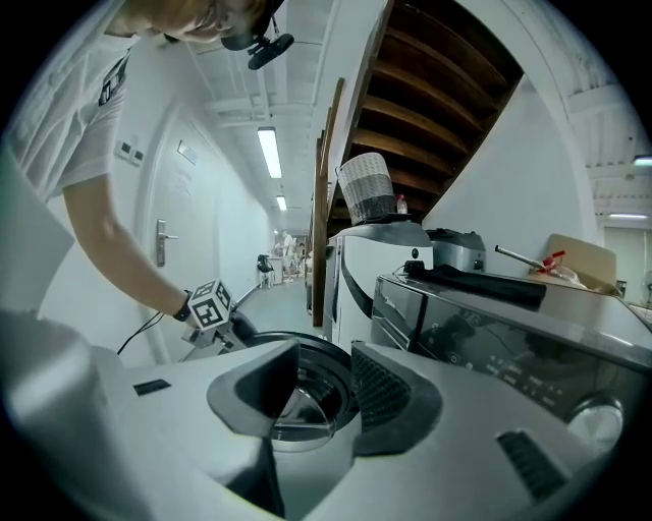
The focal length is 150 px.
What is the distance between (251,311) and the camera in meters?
2.165

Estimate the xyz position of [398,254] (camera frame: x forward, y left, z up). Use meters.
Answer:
(0.699, -0.351, 0.047)

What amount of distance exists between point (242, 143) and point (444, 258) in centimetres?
291.9

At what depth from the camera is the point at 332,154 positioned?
150.3 centimetres

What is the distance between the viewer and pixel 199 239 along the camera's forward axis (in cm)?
126.2

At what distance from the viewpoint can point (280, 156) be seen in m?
2.201

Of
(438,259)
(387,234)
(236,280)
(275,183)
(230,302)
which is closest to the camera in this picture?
(230,302)

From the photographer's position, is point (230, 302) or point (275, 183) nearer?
point (230, 302)

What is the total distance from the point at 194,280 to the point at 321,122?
7.264 ft

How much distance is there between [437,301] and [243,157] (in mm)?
3105

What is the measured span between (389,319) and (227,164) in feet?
8.135

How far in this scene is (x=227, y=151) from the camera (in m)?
1.568

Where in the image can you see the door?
(326, 371)

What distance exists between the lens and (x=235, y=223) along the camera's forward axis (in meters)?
2.146

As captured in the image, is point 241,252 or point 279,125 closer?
point 279,125

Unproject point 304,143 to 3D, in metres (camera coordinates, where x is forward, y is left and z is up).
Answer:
(1.929, 0.325, 1.798)

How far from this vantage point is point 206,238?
138.4cm

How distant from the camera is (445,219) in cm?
146.0
